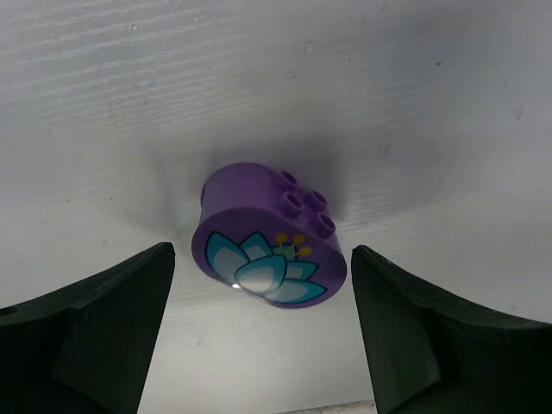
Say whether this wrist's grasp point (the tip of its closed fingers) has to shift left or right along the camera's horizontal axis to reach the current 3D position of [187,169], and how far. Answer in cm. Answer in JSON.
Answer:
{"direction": "left", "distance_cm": 2.9}

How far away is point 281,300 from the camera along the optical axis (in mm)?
131

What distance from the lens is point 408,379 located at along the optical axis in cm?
8.6

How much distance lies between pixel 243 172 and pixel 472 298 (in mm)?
160

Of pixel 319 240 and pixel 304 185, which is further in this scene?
pixel 304 185

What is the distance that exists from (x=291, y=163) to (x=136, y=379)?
3.79 inches

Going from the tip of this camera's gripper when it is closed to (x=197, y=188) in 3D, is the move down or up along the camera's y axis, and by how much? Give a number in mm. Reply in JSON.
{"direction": "up", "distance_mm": 27}

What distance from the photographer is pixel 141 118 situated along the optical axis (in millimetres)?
122

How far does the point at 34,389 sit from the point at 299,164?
0.11 meters

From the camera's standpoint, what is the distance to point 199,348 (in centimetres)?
20.7

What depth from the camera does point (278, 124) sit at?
128 mm

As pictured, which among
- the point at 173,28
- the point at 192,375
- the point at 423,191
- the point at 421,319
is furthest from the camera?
the point at 192,375

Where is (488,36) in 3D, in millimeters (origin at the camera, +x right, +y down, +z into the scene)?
(74, -60, 114)

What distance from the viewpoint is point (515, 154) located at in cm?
14.2

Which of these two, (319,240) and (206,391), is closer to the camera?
(319,240)

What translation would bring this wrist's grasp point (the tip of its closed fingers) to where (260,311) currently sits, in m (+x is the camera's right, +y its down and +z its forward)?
(-0.002, 0.039, 0.041)

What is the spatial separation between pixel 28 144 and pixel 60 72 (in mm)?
32

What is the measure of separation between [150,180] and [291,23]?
0.08 m

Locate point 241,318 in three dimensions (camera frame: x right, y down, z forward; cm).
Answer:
(-1.8, 6.1, 19.3)

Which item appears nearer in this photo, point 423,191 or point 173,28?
point 173,28

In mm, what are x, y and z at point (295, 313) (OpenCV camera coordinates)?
(13, 58, 193)

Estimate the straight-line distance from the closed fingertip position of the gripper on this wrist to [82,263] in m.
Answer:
0.09

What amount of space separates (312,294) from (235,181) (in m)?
0.05

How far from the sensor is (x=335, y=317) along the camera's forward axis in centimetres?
19.8

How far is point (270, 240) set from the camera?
0.380ft

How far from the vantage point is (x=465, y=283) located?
18.9cm

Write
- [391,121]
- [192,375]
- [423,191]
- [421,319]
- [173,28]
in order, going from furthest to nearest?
1. [192,375]
2. [423,191]
3. [391,121]
4. [173,28]
5. [421,319]
